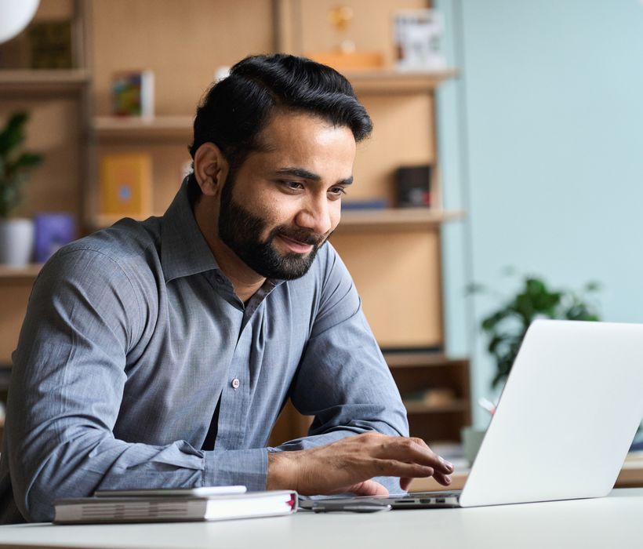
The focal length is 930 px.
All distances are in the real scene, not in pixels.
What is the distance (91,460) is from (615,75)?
3512 mm

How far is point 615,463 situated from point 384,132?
2912mm

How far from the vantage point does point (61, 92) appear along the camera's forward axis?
3.94 m

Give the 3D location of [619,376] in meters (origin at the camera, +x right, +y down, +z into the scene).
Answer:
(0.36, 0.12, 1.14)

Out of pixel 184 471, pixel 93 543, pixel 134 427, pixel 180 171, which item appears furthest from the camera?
pixel 180 171

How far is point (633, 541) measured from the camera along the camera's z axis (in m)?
0.81

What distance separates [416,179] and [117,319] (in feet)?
8.75

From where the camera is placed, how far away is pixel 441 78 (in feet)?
12.7

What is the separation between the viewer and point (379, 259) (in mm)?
4000

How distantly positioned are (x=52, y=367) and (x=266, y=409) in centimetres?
48

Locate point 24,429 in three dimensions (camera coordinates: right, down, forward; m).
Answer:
(-0.39, 0.20, 1.21)

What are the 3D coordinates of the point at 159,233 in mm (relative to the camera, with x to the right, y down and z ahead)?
(-266, -68, 1537)

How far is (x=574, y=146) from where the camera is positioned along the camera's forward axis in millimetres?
4086

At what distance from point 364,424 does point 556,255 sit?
2.72 meters

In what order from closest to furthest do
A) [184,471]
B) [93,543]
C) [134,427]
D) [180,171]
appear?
[93,543] < [184,471] < [134,427] < [180,171]

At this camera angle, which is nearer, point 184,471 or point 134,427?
point 184,471

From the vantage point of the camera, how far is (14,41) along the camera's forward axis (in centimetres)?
392

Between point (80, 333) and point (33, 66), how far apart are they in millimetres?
2901

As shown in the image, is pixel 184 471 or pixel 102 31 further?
pixel 102 31

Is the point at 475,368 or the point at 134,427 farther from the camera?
the point at 475,368

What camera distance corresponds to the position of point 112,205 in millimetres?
3787

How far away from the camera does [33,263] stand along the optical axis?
3.81 meters

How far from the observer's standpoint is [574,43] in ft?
13.5
